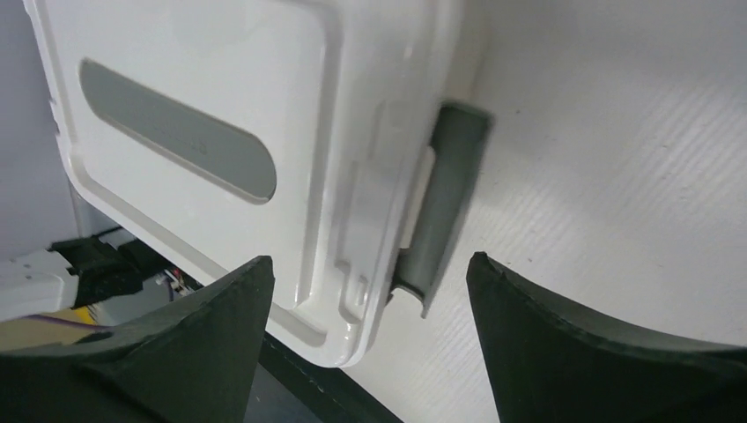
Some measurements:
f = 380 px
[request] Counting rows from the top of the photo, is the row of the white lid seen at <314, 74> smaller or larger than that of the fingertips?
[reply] Smaller.
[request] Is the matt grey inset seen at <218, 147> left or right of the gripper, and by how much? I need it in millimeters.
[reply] Left by 73 millimeters.
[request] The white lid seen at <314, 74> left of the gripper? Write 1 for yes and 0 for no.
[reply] 1
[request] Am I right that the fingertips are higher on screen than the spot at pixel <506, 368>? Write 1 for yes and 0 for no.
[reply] 1.
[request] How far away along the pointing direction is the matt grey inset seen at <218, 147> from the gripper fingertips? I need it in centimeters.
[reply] 6.3 centimeters.
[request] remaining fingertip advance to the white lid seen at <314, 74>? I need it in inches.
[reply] 1.9 inches.
